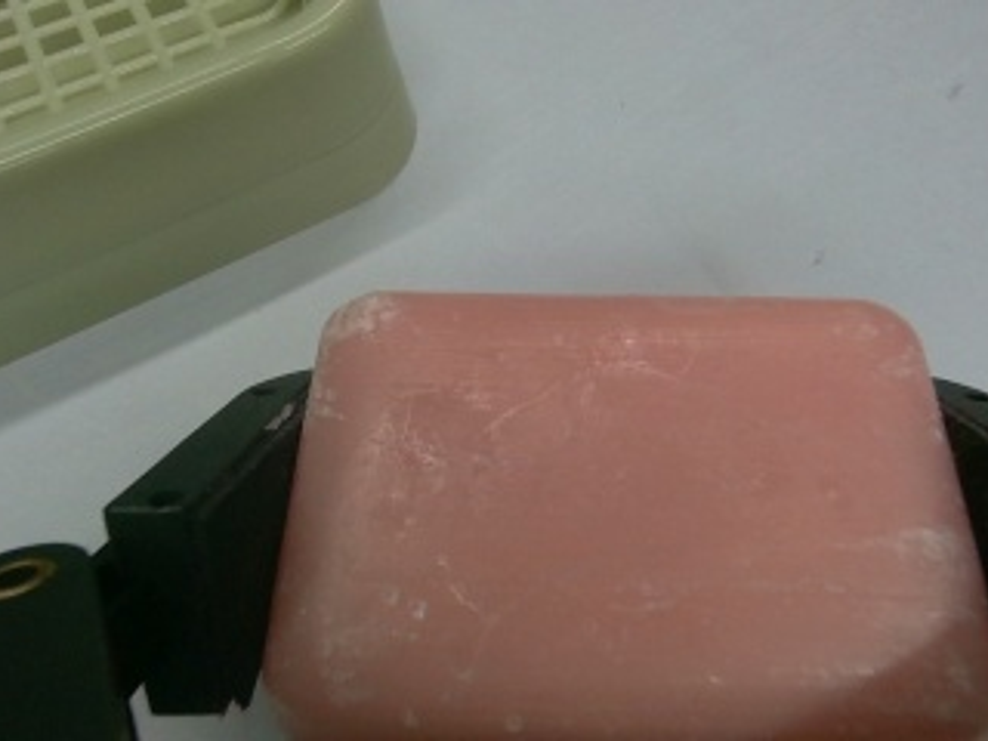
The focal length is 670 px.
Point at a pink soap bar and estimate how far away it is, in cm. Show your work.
Pixel: (628, 538)
Endpoints: (292, 515), (965, 520)
Span in the image = √((965 − 292)² + (520 − 515)²) = 673 px
Real span ≈ 7.1 cm
Depth = focal length × real span ÷ span in the image = 670 × 7.1 ÷ 673 = 7.1 cm
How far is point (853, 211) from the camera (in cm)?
12.3
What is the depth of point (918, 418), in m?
0.074
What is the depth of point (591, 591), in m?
0.065
